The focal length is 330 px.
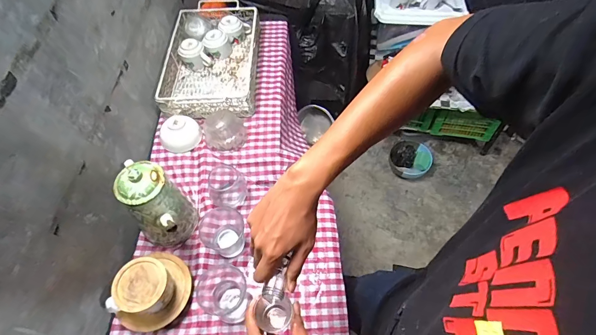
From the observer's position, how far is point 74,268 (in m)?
0.614

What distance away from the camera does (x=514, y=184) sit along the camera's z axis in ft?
0.968

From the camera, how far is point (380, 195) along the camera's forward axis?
1679 millimetres

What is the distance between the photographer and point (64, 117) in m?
0.599

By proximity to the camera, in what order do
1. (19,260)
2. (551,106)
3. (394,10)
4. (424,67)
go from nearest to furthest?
(551,106) → (424,67) → (19,260) → (394,10)

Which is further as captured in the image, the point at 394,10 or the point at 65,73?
the point at 394,10

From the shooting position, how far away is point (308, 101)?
1.588 m

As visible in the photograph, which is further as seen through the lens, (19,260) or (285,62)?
(285,62)

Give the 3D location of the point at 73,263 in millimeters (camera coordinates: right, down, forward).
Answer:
(-412, 176, 611)

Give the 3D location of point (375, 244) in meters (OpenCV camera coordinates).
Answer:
(0.359, 0.357, 1.542)

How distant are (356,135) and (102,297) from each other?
0.643 m

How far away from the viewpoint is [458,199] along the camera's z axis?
5.444 feet

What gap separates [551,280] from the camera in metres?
0.212

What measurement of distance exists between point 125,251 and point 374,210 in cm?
115.8

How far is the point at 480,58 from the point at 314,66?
3.756 ft

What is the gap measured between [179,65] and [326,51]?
57.2 cm

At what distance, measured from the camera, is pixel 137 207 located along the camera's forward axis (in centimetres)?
65.4

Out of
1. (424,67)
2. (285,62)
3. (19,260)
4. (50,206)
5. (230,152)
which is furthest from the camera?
(285,62)

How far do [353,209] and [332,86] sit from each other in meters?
0.600

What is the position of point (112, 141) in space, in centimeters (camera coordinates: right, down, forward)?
(-41.5, -5.7, 74.5)

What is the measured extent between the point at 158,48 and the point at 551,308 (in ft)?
3.553

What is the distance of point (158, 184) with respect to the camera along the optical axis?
65.2 cm

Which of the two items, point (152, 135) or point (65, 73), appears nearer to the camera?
point (65, 73)
